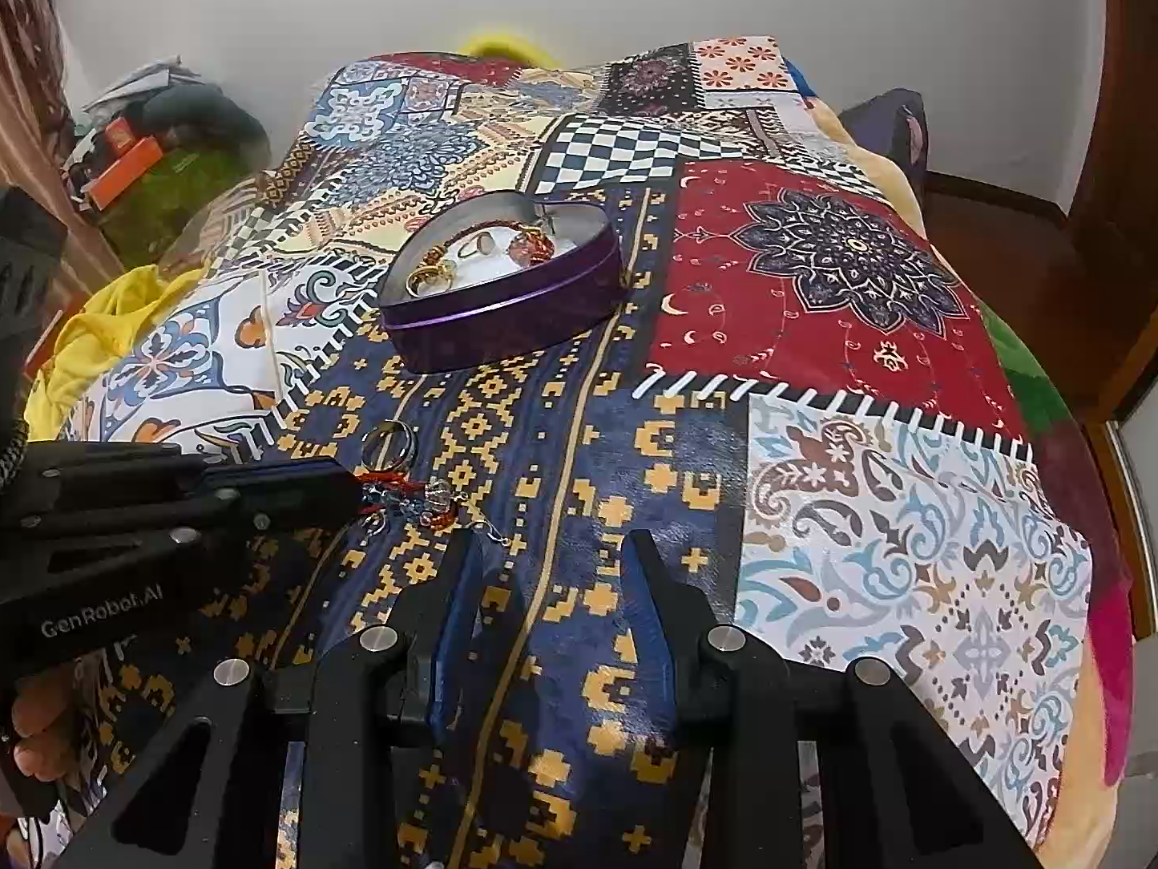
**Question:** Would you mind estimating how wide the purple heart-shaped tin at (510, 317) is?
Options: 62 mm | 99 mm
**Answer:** 99 mm

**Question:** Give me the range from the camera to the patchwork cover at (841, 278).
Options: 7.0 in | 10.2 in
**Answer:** 7.0 in

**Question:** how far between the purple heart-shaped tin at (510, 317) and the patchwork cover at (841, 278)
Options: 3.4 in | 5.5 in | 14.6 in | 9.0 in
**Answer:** 5.5 in

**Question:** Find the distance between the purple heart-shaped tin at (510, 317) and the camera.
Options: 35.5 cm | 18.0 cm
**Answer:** 18.0 cm

